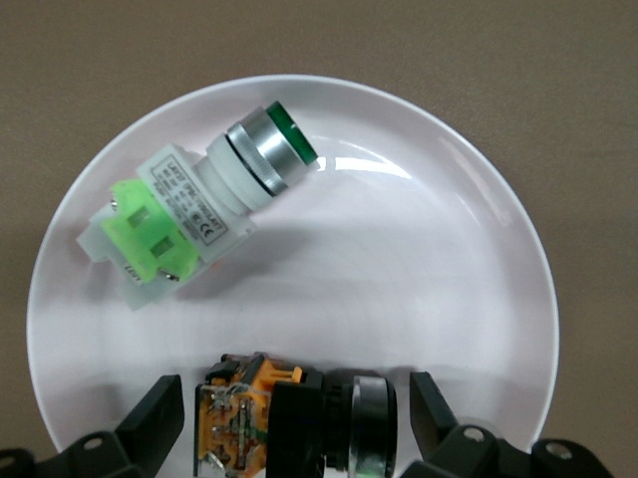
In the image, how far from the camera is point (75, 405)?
0.470 ft

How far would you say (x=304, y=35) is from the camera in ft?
0.46

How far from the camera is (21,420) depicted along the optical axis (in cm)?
15.6

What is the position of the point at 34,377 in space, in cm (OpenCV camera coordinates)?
(-10.2, 4.9, 13.6)

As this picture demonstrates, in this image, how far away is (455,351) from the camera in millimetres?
146

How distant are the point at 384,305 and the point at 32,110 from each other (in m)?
0.15

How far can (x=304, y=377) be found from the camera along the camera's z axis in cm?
14.2

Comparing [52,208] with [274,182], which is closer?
[274,182]

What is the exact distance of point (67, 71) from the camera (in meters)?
0.14

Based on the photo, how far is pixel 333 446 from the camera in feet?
0.42

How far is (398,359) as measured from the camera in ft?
0.49

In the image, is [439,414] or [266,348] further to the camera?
[266,348]

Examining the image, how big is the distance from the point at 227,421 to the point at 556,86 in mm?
167

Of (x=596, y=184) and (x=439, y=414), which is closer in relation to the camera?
(x=439, y=414)

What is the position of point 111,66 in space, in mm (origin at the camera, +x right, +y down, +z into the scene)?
(-78, -65, 142)

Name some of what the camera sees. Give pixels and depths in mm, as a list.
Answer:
- orange switch (290, 419): 126 mm
- pink dish (478, 300): 142 mm

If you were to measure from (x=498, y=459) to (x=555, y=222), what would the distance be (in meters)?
0.09

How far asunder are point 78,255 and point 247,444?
0.09 metres
